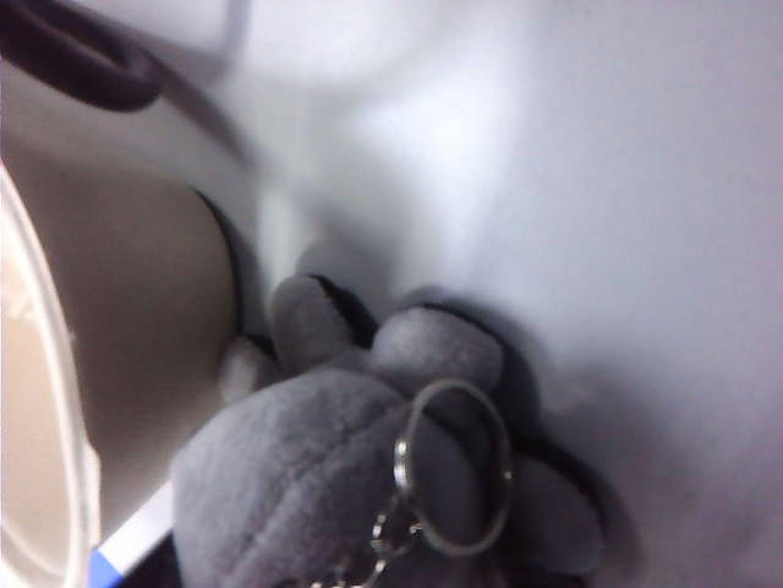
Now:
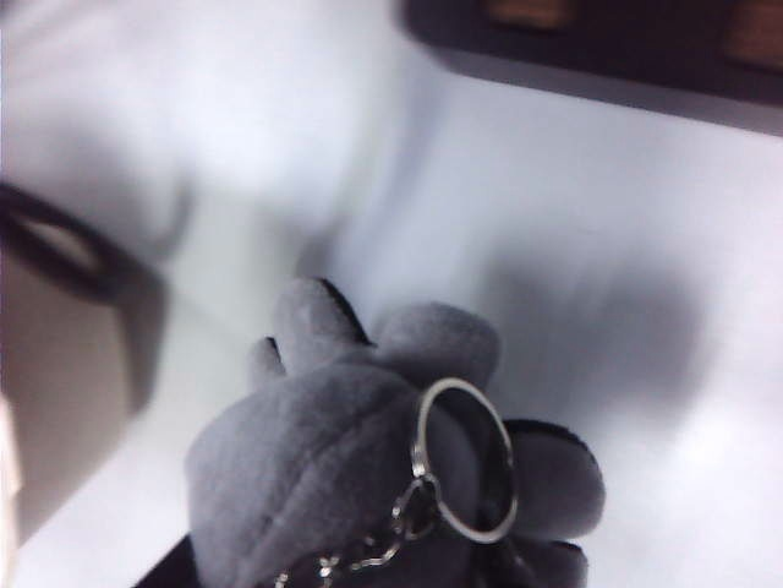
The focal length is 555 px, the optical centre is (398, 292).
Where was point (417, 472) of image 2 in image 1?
moved
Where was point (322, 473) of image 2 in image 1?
moved
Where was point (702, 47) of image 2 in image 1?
out of view
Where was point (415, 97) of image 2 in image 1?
out of view
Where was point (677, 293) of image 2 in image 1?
out of view
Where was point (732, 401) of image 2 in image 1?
out of view
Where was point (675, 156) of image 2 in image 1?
out of view
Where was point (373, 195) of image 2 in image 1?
out of view
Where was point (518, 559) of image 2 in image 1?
on the gripper
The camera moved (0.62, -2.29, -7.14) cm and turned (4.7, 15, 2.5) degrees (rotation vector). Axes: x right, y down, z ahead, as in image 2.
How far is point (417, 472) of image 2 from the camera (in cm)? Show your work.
In image 1: it moved, so can't triangulate
Depth ~ 7.8 cm
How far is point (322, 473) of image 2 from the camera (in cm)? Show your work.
In image 1: it moved, so can't triangulate
Depth ~ 7.3 cm
